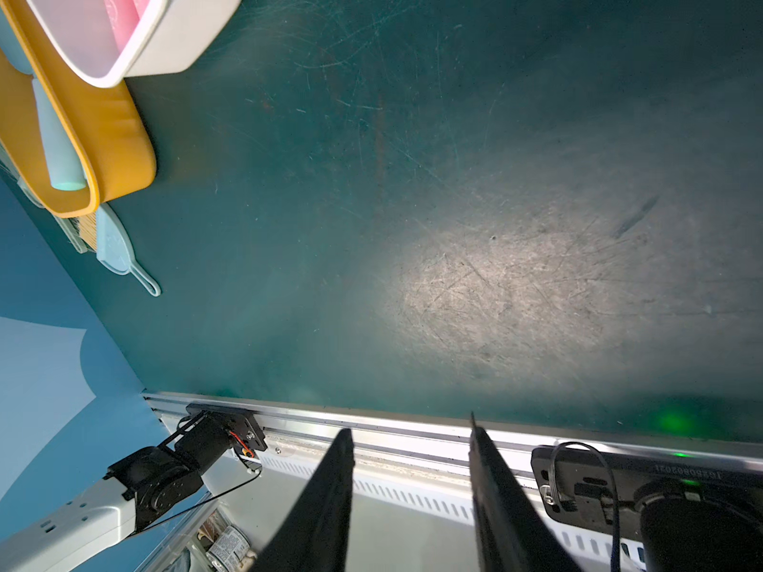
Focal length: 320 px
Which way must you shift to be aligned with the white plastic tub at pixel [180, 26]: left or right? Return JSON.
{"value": "left"}

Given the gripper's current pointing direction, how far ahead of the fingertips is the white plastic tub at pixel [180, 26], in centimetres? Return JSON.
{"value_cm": 17.9}

